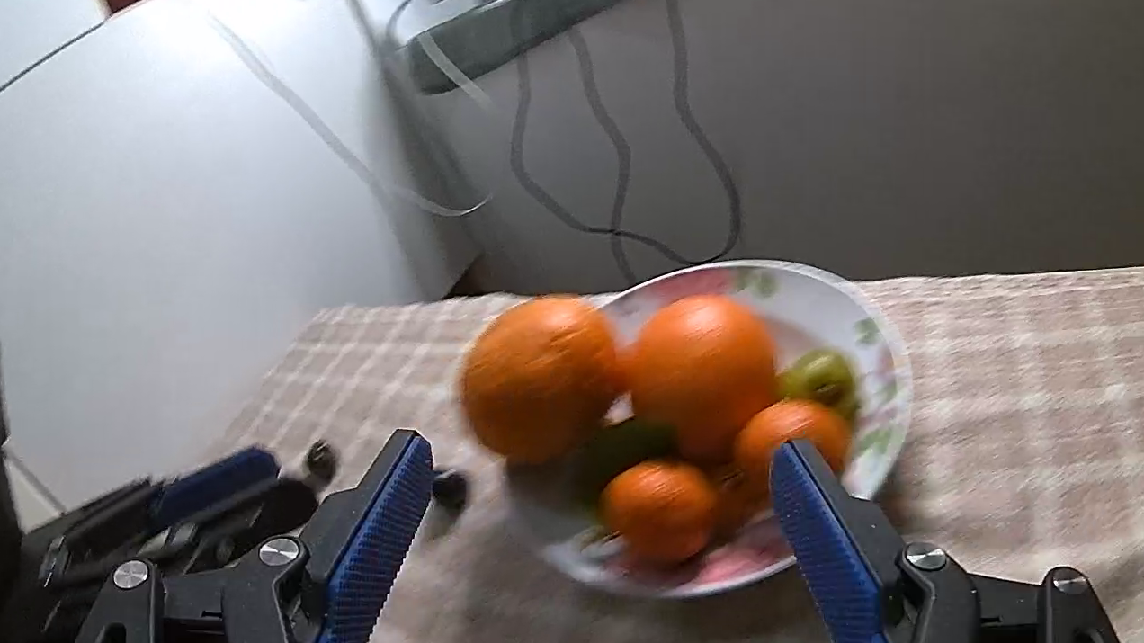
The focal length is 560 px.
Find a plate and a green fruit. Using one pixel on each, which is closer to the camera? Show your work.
Plate: at (809, 308), depth: about 25.2 cm
Green fruit: at (620, 445), depth: about 19.3 cm
Depths: 19.3 < 25.2
Closer to the camera: green fruit
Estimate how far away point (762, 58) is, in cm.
48.0
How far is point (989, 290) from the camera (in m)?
0.242
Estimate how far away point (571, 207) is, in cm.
65.9
